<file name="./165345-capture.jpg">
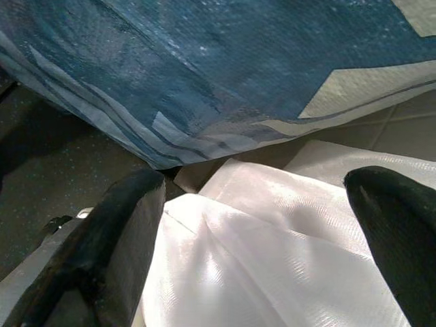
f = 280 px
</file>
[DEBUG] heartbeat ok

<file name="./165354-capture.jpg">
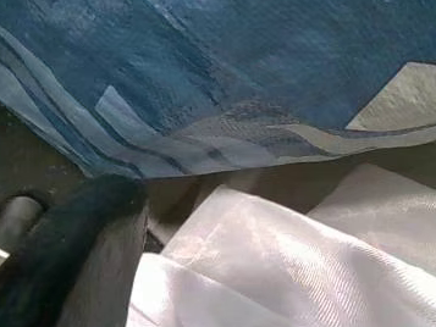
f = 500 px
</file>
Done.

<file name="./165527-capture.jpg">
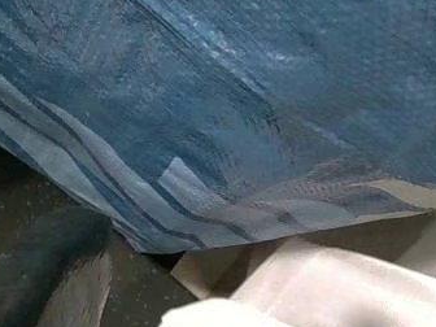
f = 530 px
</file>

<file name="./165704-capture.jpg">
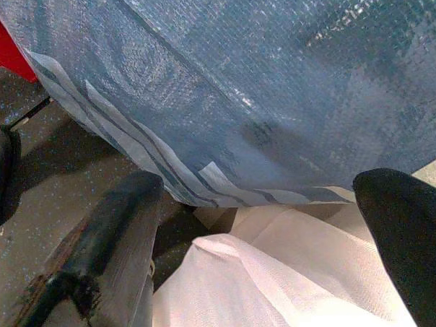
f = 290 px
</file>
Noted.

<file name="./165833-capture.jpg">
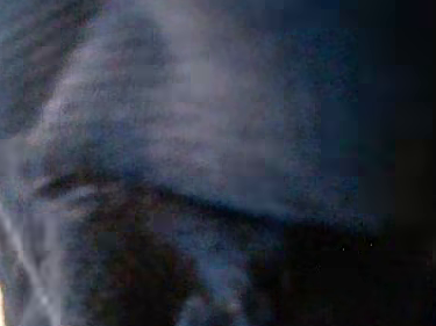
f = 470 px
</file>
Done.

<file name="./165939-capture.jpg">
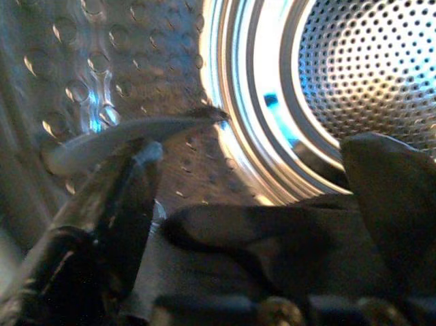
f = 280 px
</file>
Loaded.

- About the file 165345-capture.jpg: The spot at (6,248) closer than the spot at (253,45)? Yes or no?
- No.
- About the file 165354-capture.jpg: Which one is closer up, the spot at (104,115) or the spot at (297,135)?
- The spot at (297,135).
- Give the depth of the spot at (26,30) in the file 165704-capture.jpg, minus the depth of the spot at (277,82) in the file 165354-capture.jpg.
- 7.3 centimetres.
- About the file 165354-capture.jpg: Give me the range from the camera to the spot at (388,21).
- 14.0 centimetres.
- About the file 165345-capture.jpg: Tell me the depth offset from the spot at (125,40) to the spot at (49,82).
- 13.2 centimetres.
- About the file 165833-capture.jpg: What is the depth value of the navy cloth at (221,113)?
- 7.0 centimetres.
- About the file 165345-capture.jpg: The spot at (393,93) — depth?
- 14.1 centimetres.
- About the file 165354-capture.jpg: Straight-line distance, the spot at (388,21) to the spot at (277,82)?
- 5.2 centimetres.
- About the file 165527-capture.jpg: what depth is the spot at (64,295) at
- 7.2 centimetres.
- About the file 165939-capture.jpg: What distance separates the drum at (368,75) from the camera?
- 42.8 centimetres.
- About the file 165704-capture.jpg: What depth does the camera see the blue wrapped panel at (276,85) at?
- 13.9 centimetres.
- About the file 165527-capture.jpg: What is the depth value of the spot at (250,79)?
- 17.7 centimetres.
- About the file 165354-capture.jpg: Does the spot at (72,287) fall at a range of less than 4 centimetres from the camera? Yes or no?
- No.
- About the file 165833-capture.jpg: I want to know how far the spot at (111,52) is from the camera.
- 7.1 centimetres.
